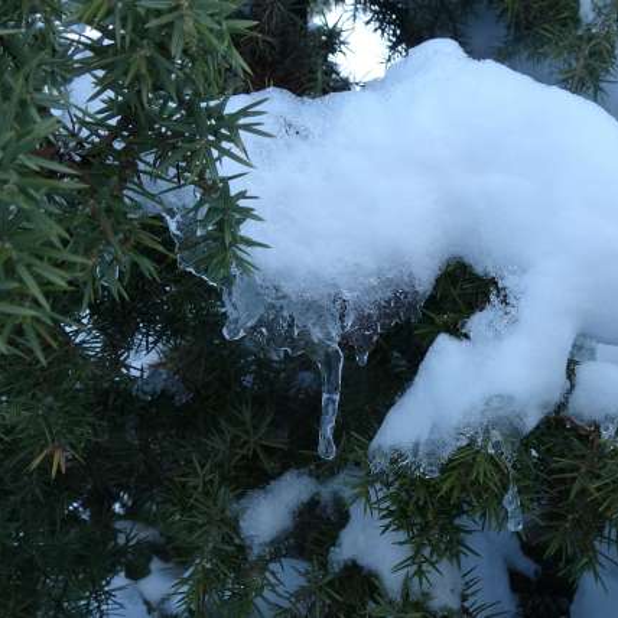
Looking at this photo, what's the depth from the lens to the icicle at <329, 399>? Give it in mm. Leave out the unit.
443

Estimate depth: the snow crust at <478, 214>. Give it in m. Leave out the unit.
0.430

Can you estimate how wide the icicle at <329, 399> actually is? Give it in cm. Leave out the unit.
0.8

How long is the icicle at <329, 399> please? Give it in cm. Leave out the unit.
4.8

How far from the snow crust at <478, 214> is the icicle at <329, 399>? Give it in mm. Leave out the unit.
100

